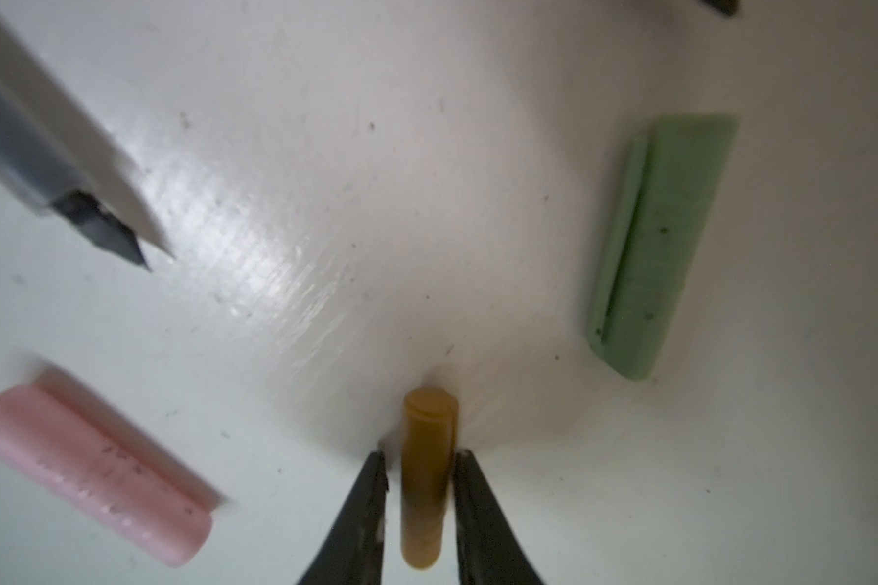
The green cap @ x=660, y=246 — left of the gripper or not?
no
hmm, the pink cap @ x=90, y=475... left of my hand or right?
Left for the pink cap @ x=90, y=475.
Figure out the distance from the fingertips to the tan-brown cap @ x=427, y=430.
Estimated at 2.1 cm.
